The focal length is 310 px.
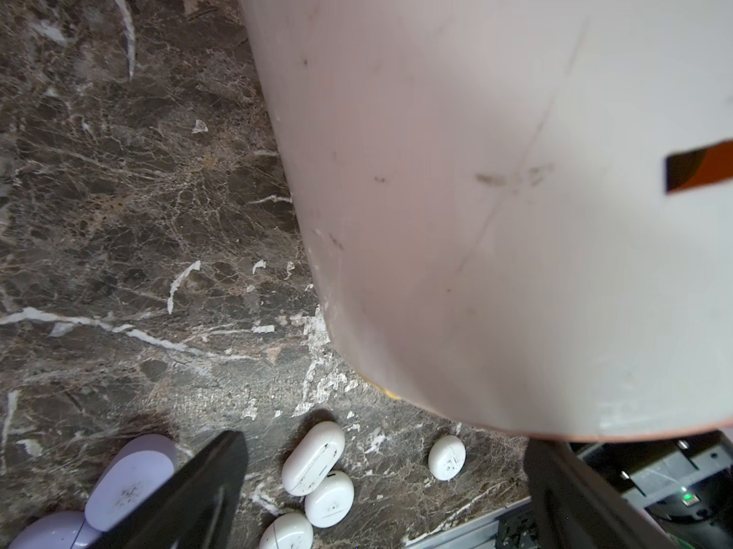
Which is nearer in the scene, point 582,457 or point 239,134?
point 582,457

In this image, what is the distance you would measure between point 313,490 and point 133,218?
0.259 meters

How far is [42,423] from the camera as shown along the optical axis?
0.728ft

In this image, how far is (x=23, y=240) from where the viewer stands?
0.202m

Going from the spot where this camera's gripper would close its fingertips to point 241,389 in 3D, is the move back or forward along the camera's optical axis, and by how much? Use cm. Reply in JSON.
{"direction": "forward", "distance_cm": 17.4}

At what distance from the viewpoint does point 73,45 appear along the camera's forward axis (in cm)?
19.6

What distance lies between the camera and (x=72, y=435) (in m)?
0.230

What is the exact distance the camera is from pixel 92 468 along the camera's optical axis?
238 mm

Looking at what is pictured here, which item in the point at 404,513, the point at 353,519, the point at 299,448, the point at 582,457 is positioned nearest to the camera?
the point at 582,457

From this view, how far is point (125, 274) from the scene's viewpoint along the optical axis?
0.739 ft

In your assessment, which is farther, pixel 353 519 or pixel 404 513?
pixel 404 513

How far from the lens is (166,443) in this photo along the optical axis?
24.2cm

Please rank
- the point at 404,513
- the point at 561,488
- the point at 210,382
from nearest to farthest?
the point at 561,488, the point at 210,382, the point at 404,513

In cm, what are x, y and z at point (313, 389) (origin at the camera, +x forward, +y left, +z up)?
(29.6, 4.9, -10.2)

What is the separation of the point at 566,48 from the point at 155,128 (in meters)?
0.249

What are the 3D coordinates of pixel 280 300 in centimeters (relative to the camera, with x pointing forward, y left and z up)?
(26.9, 7.3, -2.1)

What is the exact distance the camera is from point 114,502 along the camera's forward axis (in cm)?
22.3

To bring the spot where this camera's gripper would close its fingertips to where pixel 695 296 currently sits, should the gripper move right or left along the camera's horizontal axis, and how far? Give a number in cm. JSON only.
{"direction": "right", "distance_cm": 5.7}

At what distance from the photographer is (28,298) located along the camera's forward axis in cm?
20.8

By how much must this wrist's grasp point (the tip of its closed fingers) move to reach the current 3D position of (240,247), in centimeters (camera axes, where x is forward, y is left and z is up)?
(15.5, 10.5, 7.0)

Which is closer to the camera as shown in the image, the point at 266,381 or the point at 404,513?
the point at 266,381

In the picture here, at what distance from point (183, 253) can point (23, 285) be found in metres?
0.088

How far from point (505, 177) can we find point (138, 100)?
249mm

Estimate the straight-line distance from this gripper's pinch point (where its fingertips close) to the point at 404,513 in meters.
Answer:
0.357

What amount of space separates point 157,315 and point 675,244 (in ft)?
0.922

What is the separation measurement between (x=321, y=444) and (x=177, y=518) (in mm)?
237

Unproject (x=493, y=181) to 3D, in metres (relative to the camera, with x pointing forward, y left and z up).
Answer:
(0.061, -0.026, 0.018)
